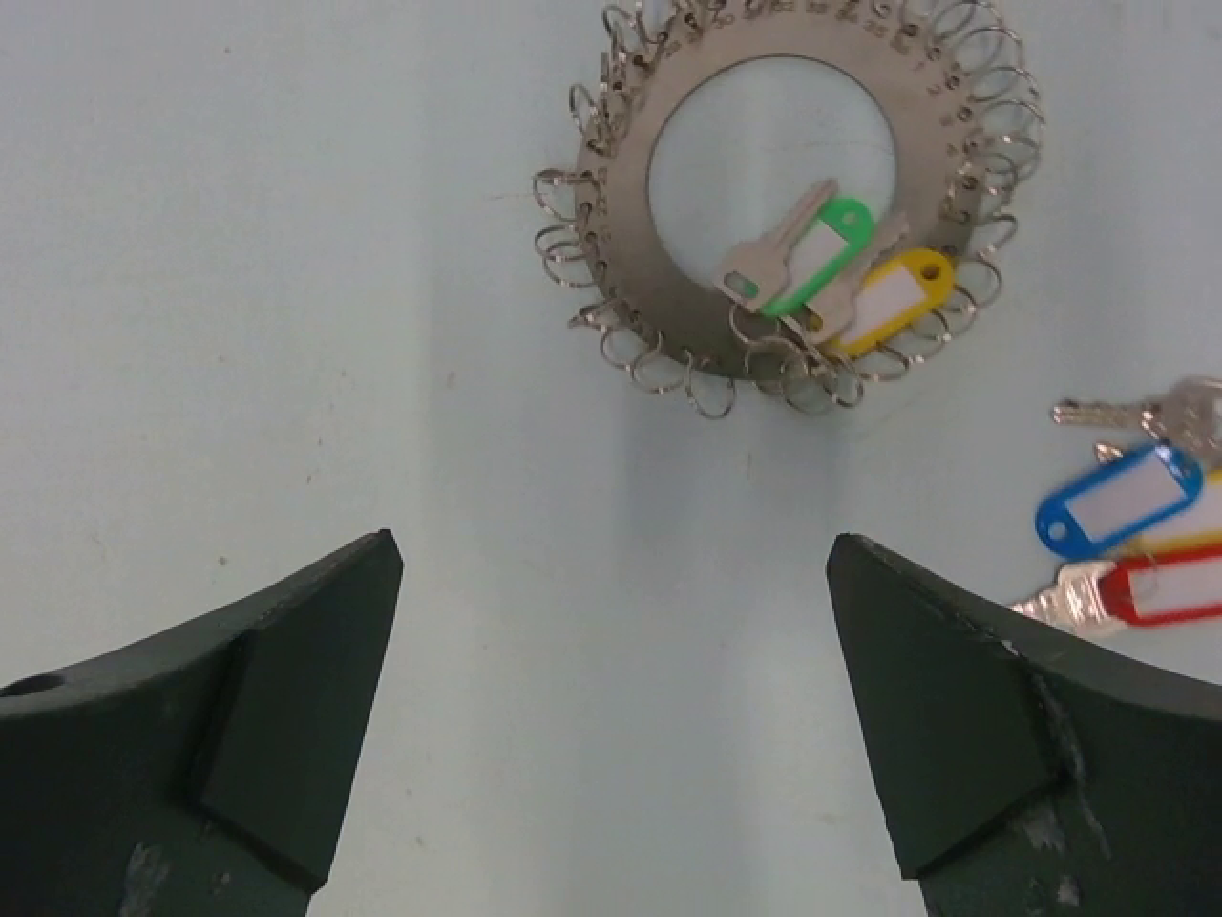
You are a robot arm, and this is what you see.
**Question:** If y counts upward from the bottom of the image, does min(y of the blue-tagged key at (1156, 482), y of the yellow key at (902, 291)) equal the y of the blue-tagged key at (1156, 482)?
**Answer:** Yes

**Question:** Suppose a tracker confused the two and placed the blue-tagged key at (1156, 482) at the yellow key at (902, 291)'s location. In the image, is its error toward the left or right?
**Answer:** Left

**Question:** In pixel coordinates where y counts downward from the top row, which of the yellow key at (902, 291) or the blue-tagged key at (1156, 482) has the larger y value?
**Answer:** The blue-tagged key

**Question:** If this photo were rotated a quarter turn counterclockwise, would the yellow key at (902, 291) end up below or above the blue-tagged key at (1156, 482)?
**Answer:** Below

